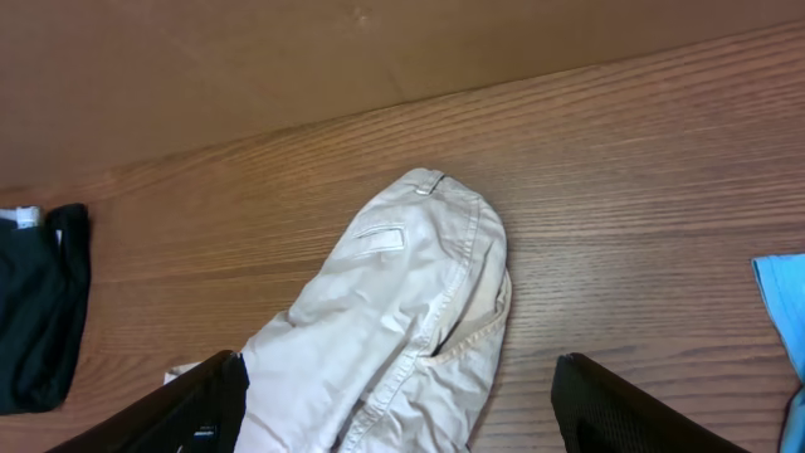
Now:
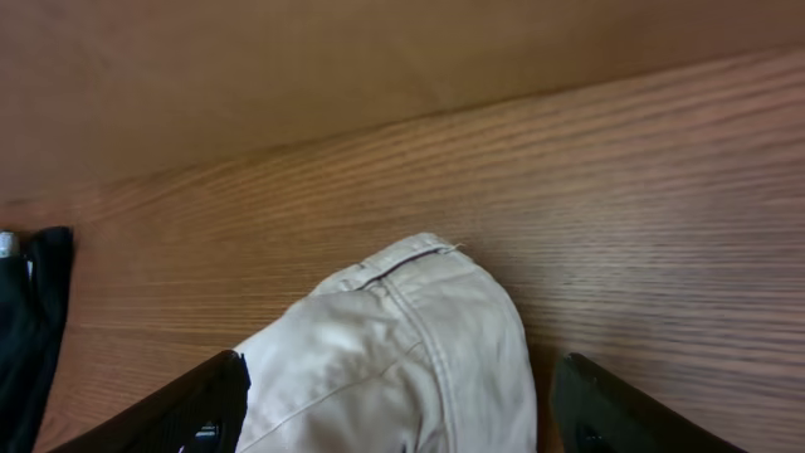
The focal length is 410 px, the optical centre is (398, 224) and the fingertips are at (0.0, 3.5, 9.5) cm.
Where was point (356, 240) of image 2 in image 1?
[352, 189]
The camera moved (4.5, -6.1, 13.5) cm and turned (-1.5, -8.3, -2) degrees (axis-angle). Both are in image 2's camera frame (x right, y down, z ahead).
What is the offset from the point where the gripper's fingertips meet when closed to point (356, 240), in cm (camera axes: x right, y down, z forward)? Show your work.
Match in image 1: (352, 189)
Lens distortion: small
Without the rotation = (352, 189) rotated by (1.5, 8.3, 2) degrees = (413, 178)
Parallax in y = 178 - 240 = -62 px
Pixels from centre = 178 - 224 = -46 px
Depth = (focal length * move down - pixels from centre * move ahead) / parallax = (410 * (-6.1) - (-46) * 13.5) / (-62) = (-2501 - (-621)) / (-62) = -1880 / (-62) = 30.3 cm
Right of the camera = (x - centre x) * depth / focal length = (356 - 398) * 30.3 / 410 = -3.1 cm
Down from the camera = (y - centre y) * depth / focal length = (240 - 224) * 30.3 / 410 = 1.2 cm
Offset = (right, down, depth) - fingertips = (-3.1, 1.2, 30.3) - (0.0, 3.5, 9.5) = (-3.1, -2.3, 20.8) cm
Would closing now pinch that exact spot? no
